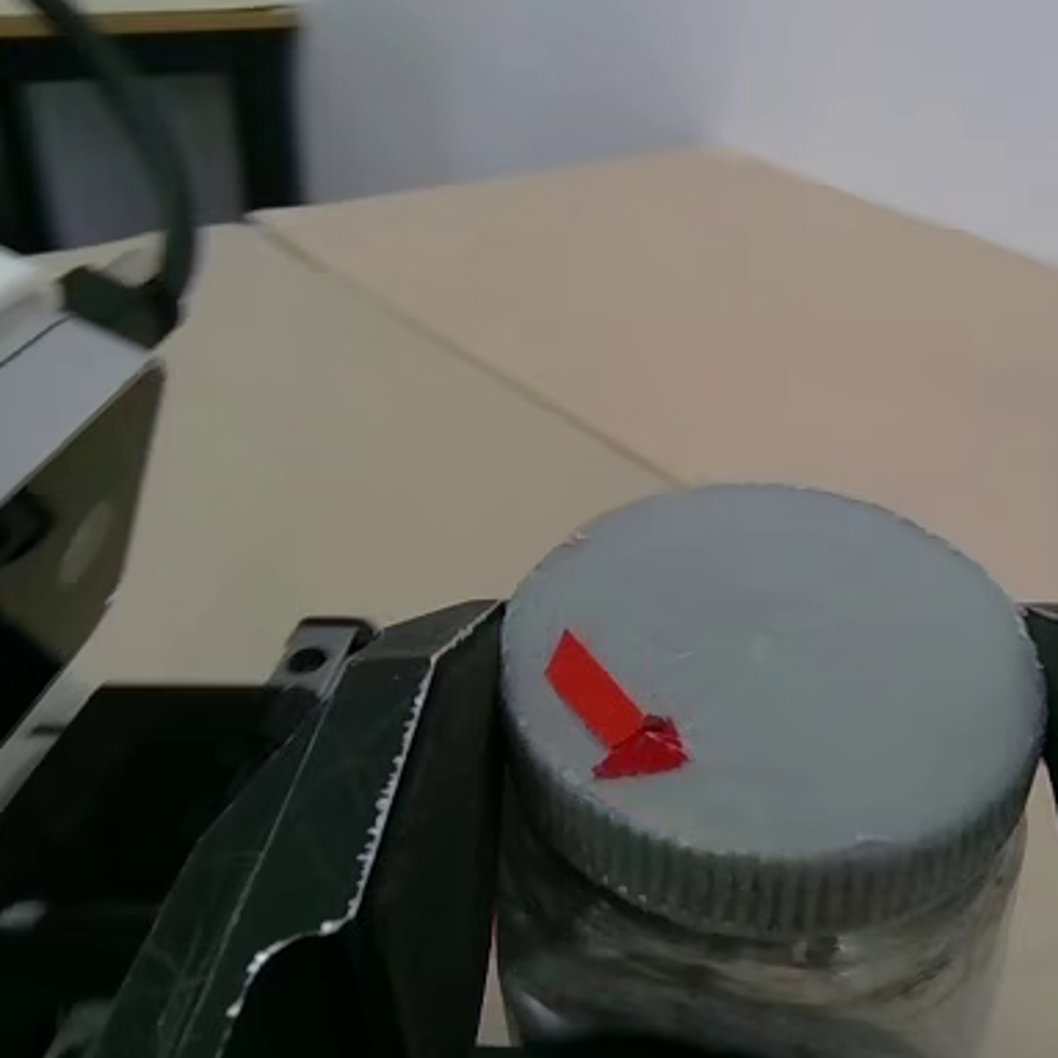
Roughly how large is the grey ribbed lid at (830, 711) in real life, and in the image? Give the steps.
Real size ≈ 4.2 cm
Opposite edges: (509, 711), (1042, 711)
Size in the image = 1042 − 509 = 533 px
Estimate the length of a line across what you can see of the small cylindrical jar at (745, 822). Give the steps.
Real size ≈ 5.0 cm
Opposite edges: (700, 1047), (813, 492)
Size in the image = √((813 − 700)² + (1047 − 492)²) = 566 px
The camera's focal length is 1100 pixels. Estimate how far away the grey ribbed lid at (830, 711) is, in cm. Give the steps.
Depth = focal length × real size / size in the image = 1100 × 4.2 / 533 = 8.7 cm
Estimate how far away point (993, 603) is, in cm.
9.6
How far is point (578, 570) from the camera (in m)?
0.097
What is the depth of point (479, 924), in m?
0.081
